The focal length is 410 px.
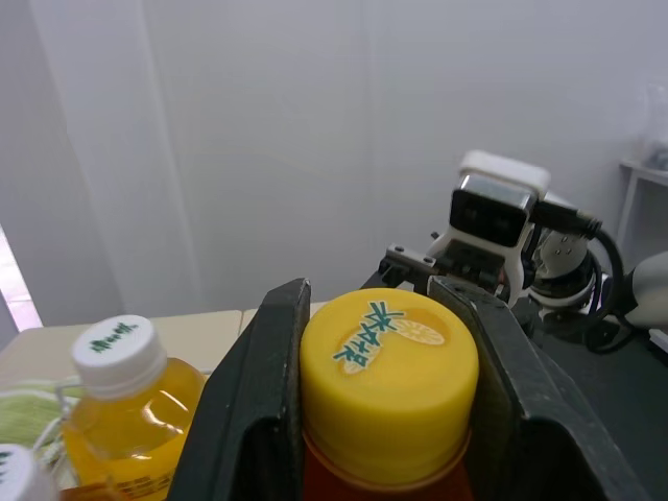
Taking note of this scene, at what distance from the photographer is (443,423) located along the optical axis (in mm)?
63

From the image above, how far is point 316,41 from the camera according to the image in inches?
33.05

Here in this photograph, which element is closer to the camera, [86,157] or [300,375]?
[300,375]

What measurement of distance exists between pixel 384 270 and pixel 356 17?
771 mm

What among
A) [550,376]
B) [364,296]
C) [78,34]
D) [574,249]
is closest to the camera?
[550,376]

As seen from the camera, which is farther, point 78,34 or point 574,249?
point 78,34

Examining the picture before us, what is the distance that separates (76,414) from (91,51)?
2.652 ft

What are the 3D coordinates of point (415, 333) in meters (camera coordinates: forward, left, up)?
(0.073, -0.014, -0.015)

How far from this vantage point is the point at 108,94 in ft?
2.562

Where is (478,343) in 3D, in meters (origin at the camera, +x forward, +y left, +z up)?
(0.072, -0.025, -0.016)

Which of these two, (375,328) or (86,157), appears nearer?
(375,328)

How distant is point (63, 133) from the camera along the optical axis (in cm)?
75.2

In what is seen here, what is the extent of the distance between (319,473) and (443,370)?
28 millimetres

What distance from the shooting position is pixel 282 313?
0.249ft

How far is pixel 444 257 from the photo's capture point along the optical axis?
23.3 centimetres

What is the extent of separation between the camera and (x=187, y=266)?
3.373ft

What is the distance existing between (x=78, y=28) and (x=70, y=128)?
177 mm

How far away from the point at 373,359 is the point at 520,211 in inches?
6.13

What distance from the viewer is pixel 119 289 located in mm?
852

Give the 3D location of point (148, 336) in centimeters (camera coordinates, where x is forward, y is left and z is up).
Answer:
(16.4, 7.4, -3.4)

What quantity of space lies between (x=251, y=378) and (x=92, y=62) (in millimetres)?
897

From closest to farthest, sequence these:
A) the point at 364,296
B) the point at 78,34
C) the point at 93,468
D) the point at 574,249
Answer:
the point at 364,296, the point at 93,468, the point at 574,249, the point at 78,34

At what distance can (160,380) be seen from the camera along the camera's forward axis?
0.170m
